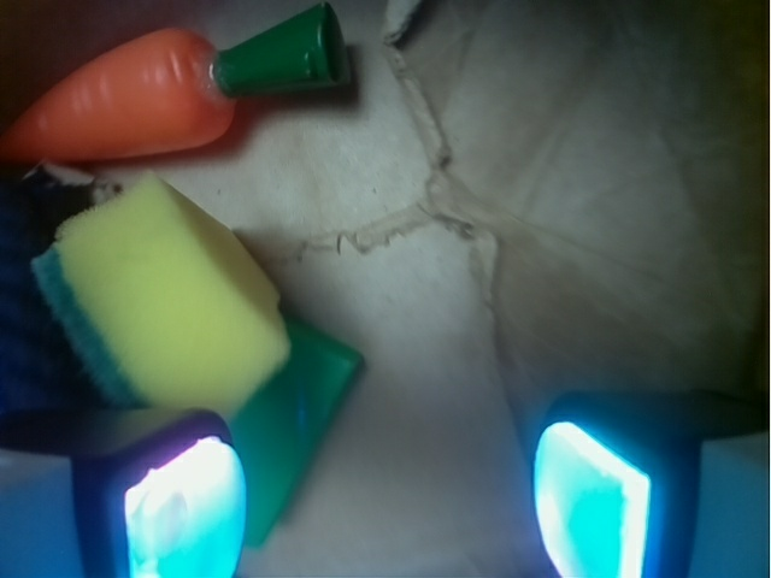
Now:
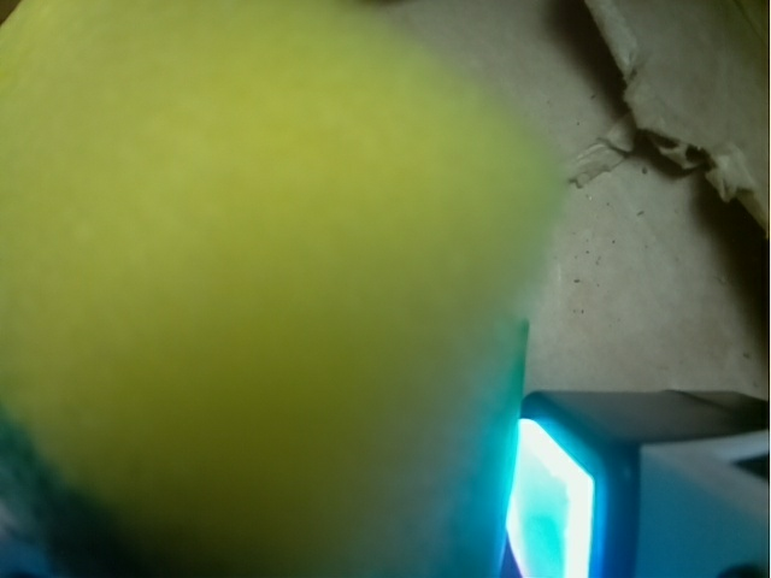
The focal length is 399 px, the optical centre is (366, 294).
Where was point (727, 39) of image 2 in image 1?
[567, 105]
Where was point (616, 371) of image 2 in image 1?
[397, 359]
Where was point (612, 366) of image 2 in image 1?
[396, 355]
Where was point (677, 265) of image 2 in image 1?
[453, 299]
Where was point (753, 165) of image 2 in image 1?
[537, 232]
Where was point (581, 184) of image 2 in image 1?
[401, 235]
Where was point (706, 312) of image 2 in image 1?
[465, 332]
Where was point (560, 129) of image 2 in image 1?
[397, 190]
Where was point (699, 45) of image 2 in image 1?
[528, 118]
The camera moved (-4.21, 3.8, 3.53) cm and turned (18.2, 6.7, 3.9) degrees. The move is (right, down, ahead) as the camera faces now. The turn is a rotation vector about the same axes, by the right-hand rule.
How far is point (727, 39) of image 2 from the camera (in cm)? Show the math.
Same point in image 1: (567, 105)
Lens distortion: too large to triangulate
Estimated depth ≈ 7.2 cm
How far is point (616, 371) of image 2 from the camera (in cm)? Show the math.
Same point in image 1: (397, 359)
Lens distortion: too large to triangulate
Estimated depth ≈ 6.3 cm
